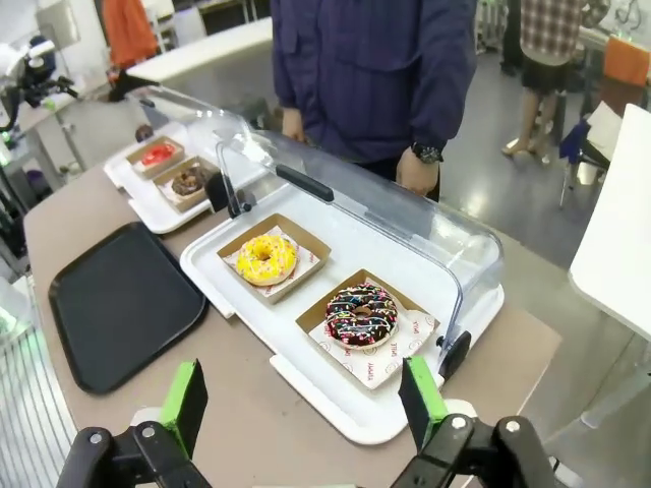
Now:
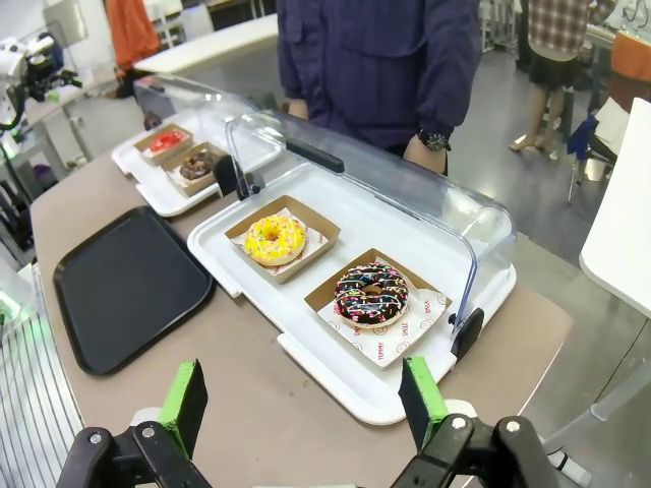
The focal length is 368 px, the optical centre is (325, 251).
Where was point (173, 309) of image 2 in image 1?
[167, 328]
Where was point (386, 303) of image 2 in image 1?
[375, 325]
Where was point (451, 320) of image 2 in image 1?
[438, 343]
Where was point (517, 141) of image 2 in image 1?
[509, 145]
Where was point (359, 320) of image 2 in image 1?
[349, 342]
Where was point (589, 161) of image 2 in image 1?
[581, 164]
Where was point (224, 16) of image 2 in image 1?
[216, 18]
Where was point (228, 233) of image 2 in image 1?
[220, 252]
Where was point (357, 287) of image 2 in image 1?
[347, 309]
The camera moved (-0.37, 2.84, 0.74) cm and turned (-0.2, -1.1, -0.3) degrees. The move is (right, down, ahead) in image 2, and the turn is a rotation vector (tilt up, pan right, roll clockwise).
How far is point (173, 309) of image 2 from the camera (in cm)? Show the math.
Match in image 1: (167, 328)
Lens distortion: too large to triangulate
Depth by eye: about 52.3 cm
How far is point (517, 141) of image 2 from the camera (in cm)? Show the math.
Match in image 1: (509, 145)
Lens distortion: too large to triangulate
Depth by eye: about 232.9 cm
